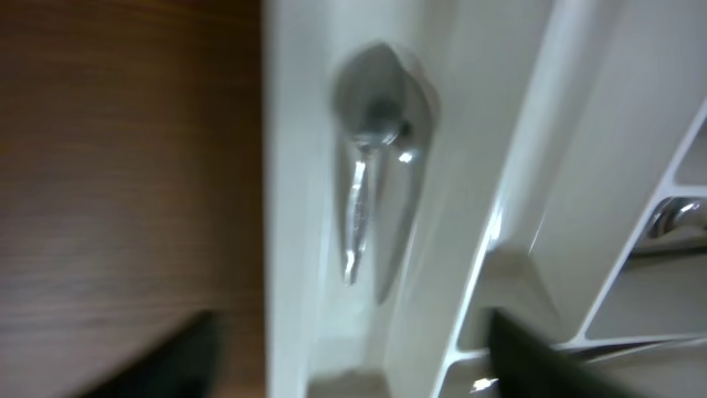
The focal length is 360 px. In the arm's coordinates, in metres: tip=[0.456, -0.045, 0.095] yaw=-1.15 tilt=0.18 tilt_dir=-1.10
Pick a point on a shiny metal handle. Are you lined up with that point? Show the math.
Shiny metal handle: at (357, 206)
Spot straight below the gripper: (317, 182)
Error right in the image ~ 0.021 m
Error up in the image ~ -0.016 m
Image right, in the arm's axes = (cos(yaw), sin(yaw)) = (cos(-1.15), sin(-1.15)) = (0.408, -0.913)
Image up, in the arm's axes = (-sin(yaw), cos(yaw)) = (0.913, 0.408)
Move = error right * image right + error up * image up = 0.021 * (0.408, -0.913) + (-0.016) * (0.913, 0.408) = (-0.006, -0.026) m
Goal = tip + move = (0.456, -0.045) + (-0.006, -0.026) = (0.450, -0.071) m
Distance to move = sqrt((-0.006)**2 + (-0.026)**2) = 0.027 m
Lined up (within 0.02 m)? 0.027 >= 0.02, so no
